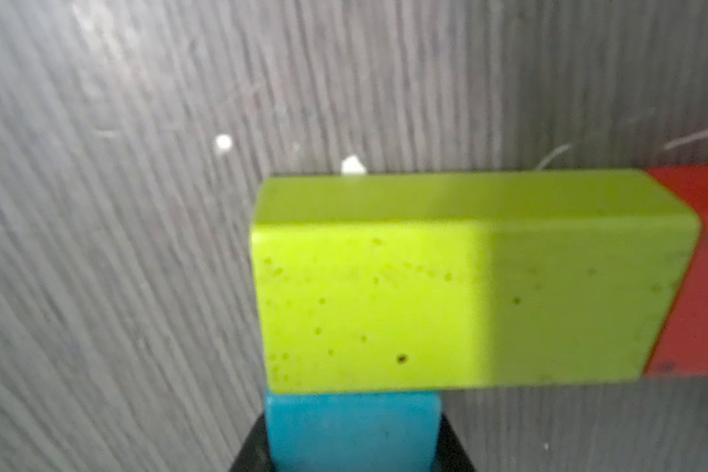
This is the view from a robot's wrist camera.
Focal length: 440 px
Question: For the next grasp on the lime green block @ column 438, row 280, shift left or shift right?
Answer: I'd say right.

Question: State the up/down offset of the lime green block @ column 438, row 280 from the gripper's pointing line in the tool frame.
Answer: Move 5.1 cm up.

